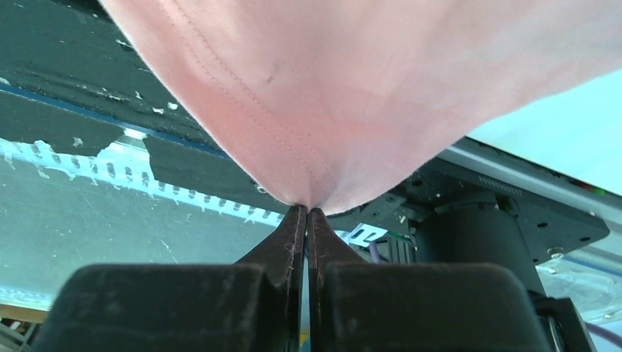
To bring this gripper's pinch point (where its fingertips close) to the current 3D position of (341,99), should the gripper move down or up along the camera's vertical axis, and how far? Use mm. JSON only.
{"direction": "up", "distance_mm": 53}

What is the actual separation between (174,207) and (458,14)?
21.7 centimetres

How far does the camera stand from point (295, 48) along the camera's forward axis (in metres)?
0.132

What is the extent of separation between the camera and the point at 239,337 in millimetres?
31

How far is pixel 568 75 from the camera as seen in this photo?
0.443 feet

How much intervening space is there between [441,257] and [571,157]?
90mm

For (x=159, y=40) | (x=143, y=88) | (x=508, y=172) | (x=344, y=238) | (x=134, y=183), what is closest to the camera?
(x=159, y=40)

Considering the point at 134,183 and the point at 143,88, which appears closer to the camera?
the point at 143,88

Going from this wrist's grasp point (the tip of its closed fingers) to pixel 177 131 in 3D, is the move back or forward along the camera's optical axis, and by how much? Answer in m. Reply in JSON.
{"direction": "forward", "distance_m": 0.031}

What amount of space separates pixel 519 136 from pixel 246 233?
7.96 inches

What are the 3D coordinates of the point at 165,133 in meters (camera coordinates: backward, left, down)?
(-0.182, 0.085, -0.025)

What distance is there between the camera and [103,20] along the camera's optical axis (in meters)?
0.133

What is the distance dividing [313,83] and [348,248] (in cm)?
8.0

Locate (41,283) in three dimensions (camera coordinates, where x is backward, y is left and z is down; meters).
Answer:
(-0.394, 0.340, 0.133)

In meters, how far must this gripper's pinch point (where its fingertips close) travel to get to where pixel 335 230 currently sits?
0.109

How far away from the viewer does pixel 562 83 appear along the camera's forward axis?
138 mm

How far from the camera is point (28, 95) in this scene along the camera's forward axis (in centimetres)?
16.4

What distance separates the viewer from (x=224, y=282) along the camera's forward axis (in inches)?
1.30

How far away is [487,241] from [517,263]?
0.057 feet

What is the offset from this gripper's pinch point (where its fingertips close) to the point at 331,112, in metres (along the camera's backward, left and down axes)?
(0.000, -0.012, -0.047)

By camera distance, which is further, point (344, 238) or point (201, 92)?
point (344, 238)

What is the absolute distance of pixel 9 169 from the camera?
0.216 m

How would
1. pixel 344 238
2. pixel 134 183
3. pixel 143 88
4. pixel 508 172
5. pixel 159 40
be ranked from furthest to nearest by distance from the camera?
pixel 344 238 → pixel 134 183 → pixel 508 172 → pixel 143 88 → pixel 159 40

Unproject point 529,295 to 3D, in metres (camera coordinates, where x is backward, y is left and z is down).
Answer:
(-0.156, -0.108, 0.059)

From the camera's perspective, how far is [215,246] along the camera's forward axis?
11.14 inches

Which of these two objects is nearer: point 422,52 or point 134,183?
point 422,52
